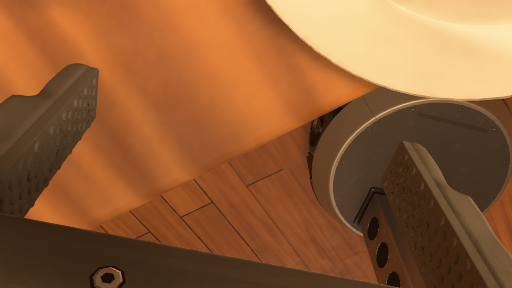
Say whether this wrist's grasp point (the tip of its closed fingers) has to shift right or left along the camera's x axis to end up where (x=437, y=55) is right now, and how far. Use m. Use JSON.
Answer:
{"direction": "right", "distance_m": 0.088}

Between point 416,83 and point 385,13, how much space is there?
0.128ft

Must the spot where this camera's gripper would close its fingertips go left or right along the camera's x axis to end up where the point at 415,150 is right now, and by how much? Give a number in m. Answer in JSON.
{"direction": "right", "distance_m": 0.060}

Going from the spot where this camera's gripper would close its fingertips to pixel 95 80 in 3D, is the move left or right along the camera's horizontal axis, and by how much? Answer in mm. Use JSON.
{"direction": "left", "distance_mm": 51}

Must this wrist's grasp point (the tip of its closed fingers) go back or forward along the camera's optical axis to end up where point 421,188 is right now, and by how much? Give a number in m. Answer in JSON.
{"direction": "back", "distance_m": 0.020}

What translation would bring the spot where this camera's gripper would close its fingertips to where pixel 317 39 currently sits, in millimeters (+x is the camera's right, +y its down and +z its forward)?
(30, -43, 37)

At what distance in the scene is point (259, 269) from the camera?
0.07 m

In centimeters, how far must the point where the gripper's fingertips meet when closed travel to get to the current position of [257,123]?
8.0

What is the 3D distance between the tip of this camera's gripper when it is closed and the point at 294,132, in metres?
1.16

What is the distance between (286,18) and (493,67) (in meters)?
0.10

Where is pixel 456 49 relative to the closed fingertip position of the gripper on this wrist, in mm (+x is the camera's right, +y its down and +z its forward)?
(97, -39, 42)

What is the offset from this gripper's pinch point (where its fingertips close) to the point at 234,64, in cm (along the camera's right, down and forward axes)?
(-0.9, -3.6, 6.1)

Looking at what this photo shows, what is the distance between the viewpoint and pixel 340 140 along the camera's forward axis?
1047 mm

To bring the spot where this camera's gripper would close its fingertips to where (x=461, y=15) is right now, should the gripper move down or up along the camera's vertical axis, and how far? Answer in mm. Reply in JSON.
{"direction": "up", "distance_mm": 53}

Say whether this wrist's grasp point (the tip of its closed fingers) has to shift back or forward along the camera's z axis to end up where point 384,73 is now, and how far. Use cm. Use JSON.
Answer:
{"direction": "forward", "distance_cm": 4.6}

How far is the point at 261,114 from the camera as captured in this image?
0.23 meters

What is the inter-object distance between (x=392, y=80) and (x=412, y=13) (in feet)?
0.10

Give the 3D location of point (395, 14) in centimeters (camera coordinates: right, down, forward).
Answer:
(6.3, -5.9, 18.6)

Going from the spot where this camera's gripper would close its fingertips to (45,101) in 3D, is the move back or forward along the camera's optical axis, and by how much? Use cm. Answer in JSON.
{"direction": "back", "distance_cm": 4.0}

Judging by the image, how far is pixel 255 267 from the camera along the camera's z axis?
0.07 meters
